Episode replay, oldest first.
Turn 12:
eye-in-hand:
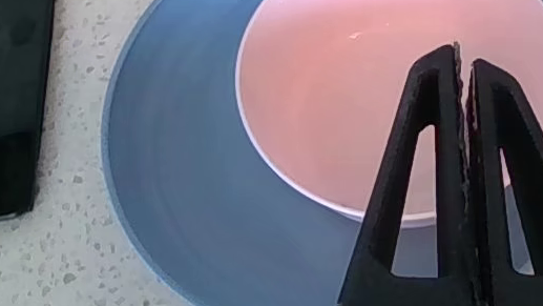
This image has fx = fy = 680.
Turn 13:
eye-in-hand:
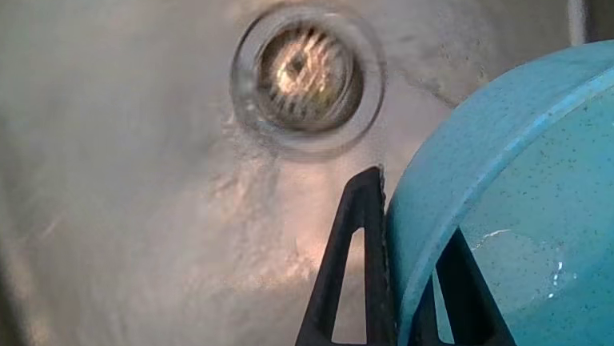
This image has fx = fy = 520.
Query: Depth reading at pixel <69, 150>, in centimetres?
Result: 36.1cm.
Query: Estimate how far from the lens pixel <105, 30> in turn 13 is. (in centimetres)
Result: 35.8cm.
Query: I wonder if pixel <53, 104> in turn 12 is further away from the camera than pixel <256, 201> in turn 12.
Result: Yes.
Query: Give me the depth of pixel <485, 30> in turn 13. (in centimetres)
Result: 42.5cm.
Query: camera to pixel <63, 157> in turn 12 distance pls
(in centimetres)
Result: 31.2cm.
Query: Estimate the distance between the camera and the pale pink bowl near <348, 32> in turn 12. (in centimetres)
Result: 28.5cm.
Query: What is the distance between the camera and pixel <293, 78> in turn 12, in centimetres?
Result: 27.8cm.
